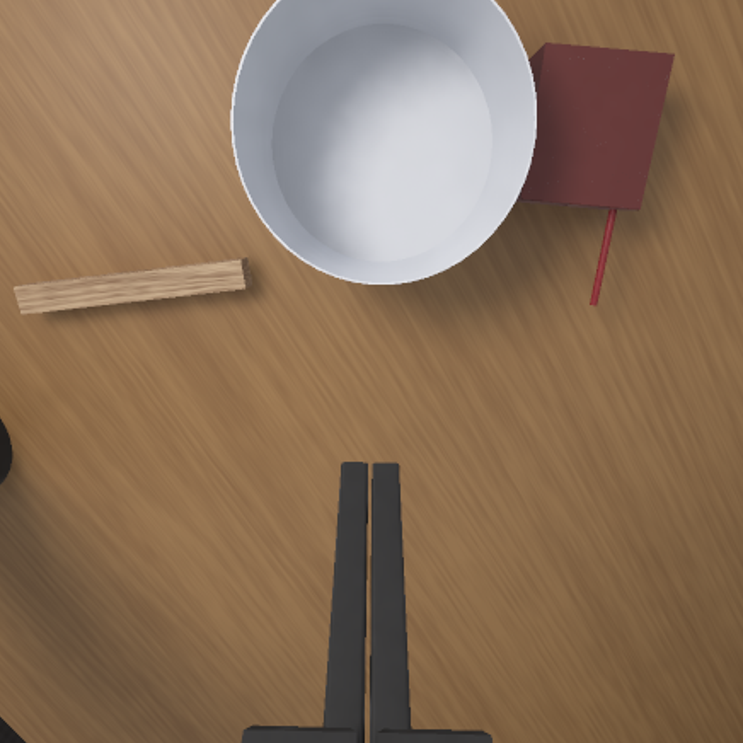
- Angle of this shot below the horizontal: 74°
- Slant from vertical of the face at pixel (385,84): 90°
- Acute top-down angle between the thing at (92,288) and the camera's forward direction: 81°
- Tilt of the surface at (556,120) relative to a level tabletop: 0°
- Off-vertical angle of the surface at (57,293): 90°
